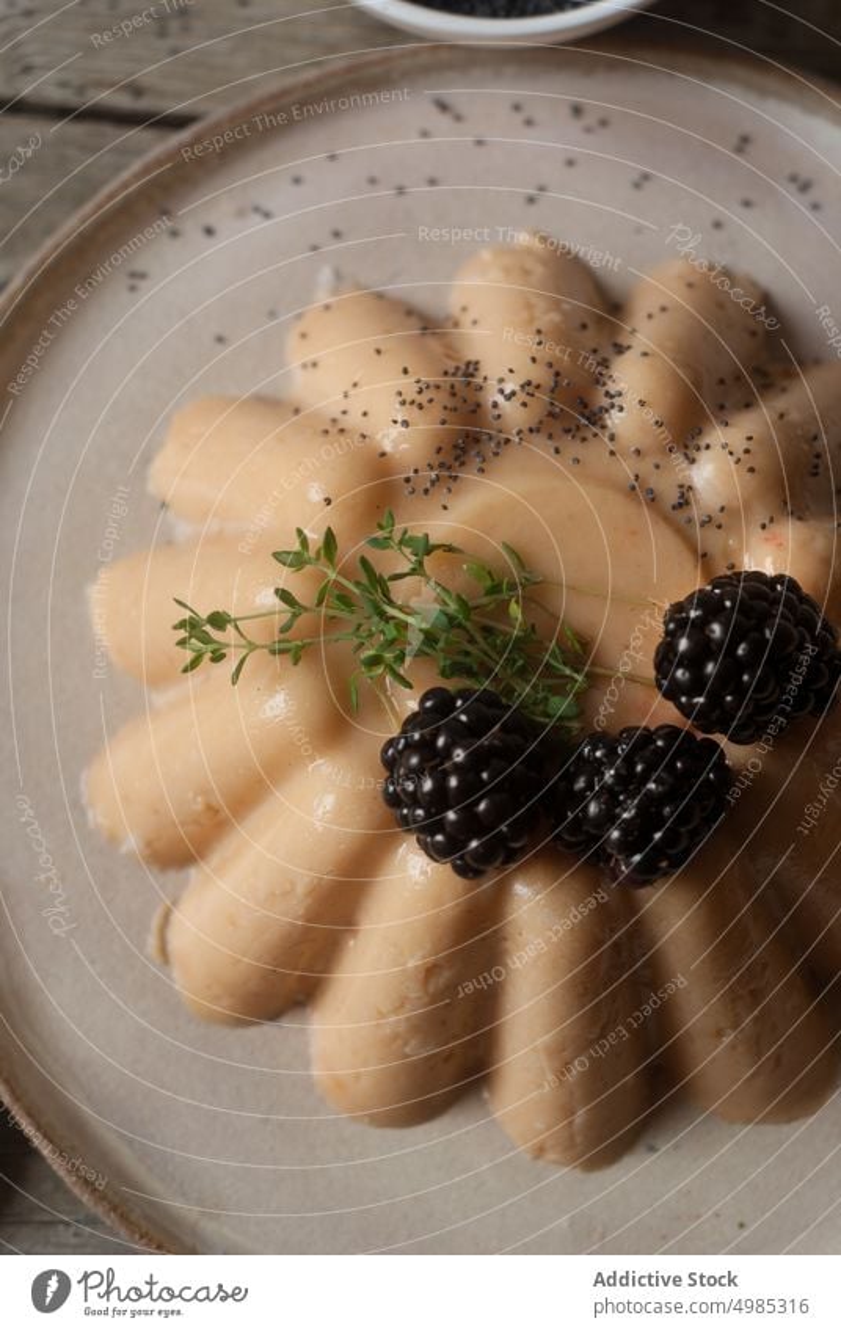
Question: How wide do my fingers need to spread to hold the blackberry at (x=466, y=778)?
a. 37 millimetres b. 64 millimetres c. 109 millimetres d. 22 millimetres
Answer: d.

